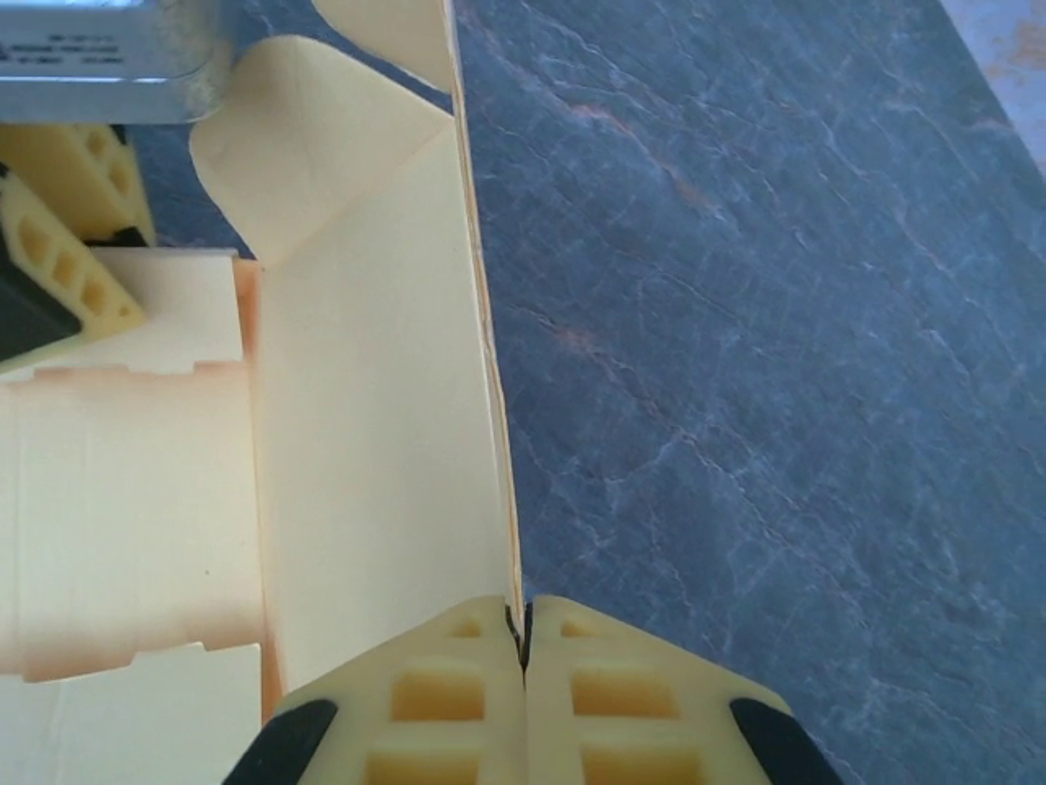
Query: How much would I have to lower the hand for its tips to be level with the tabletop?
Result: 15.4 centimetres
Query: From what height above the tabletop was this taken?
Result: 24.8 centimetres
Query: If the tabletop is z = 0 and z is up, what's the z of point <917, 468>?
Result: 0.0 centimetres
